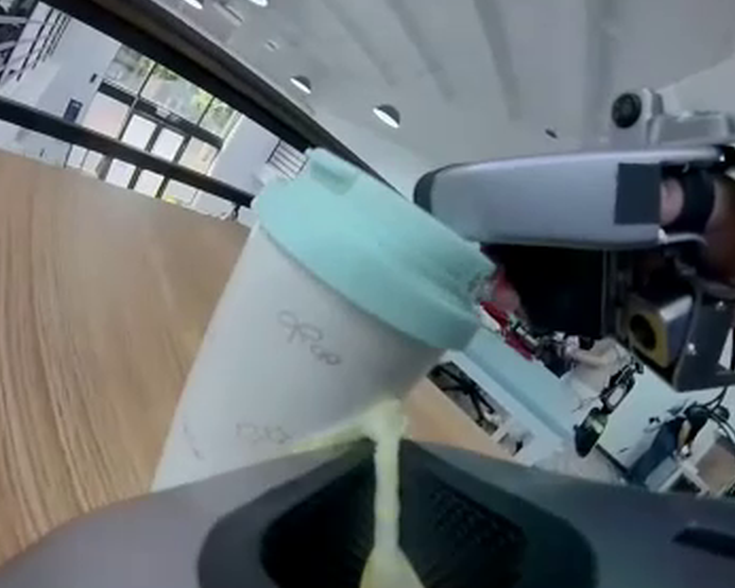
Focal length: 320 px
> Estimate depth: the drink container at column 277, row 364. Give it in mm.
Approx. 91 mm
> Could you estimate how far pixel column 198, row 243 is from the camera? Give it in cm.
Approx. 41.9 cm
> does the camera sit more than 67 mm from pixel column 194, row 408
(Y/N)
Y
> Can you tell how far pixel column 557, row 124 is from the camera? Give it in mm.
Approx. 4006 mm
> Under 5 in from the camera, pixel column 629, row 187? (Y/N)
Y
